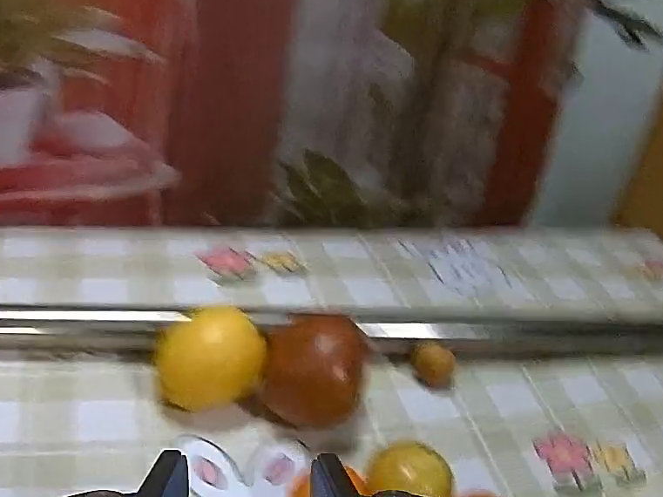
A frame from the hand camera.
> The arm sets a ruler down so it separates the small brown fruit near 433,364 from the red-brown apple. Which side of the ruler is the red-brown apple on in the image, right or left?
left
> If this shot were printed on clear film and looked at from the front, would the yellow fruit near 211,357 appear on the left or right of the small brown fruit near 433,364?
left
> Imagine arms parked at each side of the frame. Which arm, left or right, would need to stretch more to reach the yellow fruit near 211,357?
right
